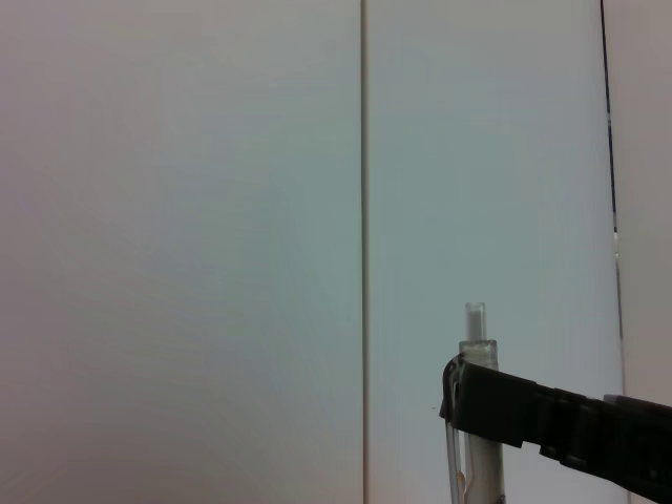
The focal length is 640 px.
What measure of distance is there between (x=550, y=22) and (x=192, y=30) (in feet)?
1.449

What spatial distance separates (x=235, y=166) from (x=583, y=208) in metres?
0.433

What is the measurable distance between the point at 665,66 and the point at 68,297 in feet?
2.192

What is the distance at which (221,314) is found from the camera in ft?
1.397

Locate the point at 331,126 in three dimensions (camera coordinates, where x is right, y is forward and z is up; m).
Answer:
(0.002, 0.498, 0.100)

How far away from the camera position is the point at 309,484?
18.01 inches

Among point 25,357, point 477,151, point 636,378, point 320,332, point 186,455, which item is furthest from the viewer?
point 636,378

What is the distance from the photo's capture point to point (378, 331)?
20.04 inches

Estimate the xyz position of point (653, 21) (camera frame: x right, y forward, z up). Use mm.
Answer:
(367, 727, 264)

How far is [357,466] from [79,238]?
0.262m

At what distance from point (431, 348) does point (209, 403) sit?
0.685 ft

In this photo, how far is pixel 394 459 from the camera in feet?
1.666

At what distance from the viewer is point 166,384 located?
399 mm

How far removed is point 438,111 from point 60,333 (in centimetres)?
37.0

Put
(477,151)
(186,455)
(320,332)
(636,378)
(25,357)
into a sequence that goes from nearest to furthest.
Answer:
(25,357) < (186,455) < (320,332) < (477,151) < (636,378)

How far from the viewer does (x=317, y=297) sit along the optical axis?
47.5 centimetres

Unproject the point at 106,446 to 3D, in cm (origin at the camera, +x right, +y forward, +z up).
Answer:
(-12.9, 37.5, -11.2)

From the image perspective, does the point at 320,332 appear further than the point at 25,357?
Yes

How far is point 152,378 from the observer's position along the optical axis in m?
0.395

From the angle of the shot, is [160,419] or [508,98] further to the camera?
[508,98]

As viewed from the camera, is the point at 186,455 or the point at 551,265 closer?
the point at 186,455

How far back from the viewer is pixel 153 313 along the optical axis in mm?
398

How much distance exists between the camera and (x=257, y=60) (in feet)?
1.511
